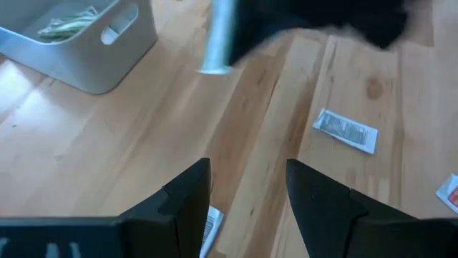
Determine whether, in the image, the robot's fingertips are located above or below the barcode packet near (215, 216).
Above.

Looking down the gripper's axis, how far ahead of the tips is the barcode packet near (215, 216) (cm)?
7.1 cm.

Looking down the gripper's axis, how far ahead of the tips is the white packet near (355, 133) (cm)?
13.3 cm.

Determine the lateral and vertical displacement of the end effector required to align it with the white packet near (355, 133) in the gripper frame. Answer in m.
Right 0.121 m, down 0.030 m.

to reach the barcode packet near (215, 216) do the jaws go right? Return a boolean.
False

